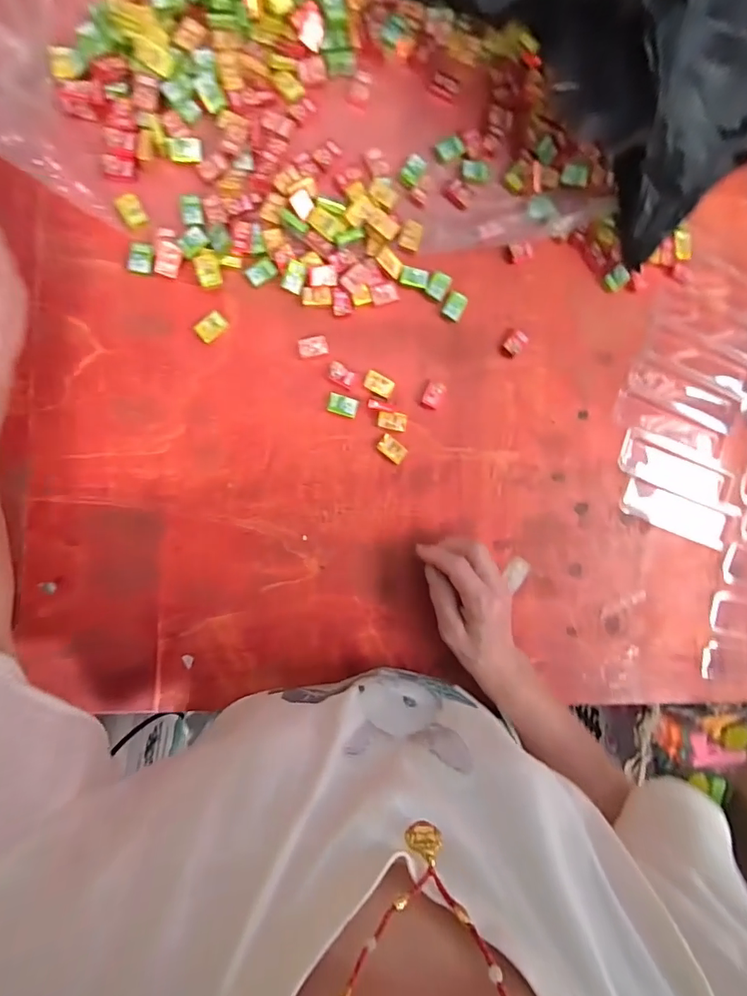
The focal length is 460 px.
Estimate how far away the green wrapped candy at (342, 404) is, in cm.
42.4
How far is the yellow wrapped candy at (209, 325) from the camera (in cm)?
40.7
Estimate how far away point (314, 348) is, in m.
0.417
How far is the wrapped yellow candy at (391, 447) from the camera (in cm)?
43.5
